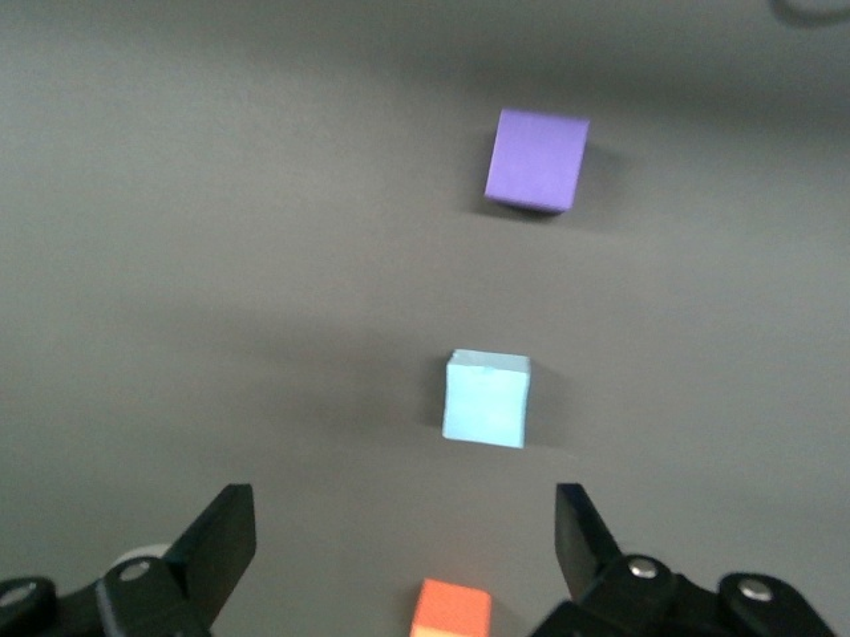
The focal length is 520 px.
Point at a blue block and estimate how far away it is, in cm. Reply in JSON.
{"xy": [488, 396], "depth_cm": 38.9}
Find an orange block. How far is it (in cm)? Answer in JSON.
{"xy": [452, 612], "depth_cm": 44.8}
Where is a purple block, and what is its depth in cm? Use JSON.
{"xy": [538, 159], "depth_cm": 36.7}
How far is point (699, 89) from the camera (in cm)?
39.0
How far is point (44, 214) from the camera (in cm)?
49.7
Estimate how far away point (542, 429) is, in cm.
44.7
